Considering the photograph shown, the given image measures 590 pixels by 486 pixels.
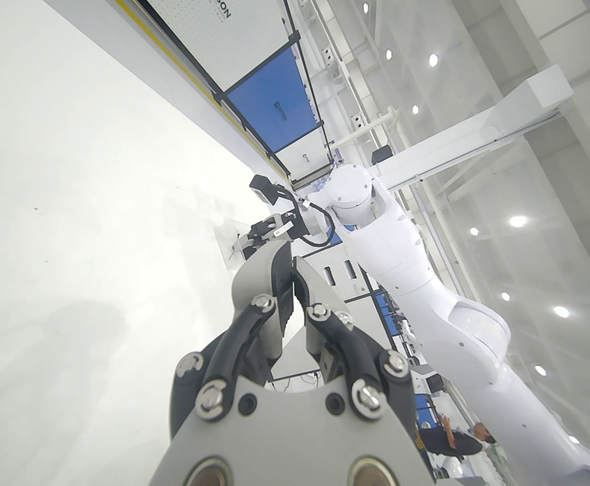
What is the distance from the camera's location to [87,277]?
0.203 meters

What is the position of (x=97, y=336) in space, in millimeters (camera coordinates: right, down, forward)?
(-182, 75, 194)

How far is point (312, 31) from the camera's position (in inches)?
169.42

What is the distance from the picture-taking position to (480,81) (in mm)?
2598

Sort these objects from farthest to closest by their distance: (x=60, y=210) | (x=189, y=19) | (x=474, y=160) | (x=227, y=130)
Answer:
(x=474, y=160)
(x=227, y=130)
(x=189, y=19)
(x=60, y=210)

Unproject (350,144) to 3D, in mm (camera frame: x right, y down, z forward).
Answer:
(1316, -2444, 4553)

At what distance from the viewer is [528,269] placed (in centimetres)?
303.3

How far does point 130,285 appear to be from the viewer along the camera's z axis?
239 millimetres

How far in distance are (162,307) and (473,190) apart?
15.523 feet

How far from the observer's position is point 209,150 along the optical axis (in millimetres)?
514

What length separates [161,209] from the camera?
31.9cm

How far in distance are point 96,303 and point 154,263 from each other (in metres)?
0.084

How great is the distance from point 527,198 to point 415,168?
1.540 m

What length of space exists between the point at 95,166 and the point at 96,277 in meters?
0.141

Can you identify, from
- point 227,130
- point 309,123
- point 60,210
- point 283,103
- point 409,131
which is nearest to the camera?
point 60,210

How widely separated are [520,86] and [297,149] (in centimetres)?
246.1

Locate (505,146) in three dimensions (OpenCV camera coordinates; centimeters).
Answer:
(289.1, -147.9, 272.1)

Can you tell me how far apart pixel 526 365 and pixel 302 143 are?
5.409 metres

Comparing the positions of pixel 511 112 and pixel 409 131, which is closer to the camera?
pixel 511 112

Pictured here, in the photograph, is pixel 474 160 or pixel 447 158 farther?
pixel 474 160

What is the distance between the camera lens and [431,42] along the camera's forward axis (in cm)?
299.2

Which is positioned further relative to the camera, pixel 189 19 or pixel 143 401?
pixel 189 19

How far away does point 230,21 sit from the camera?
1.519 metres
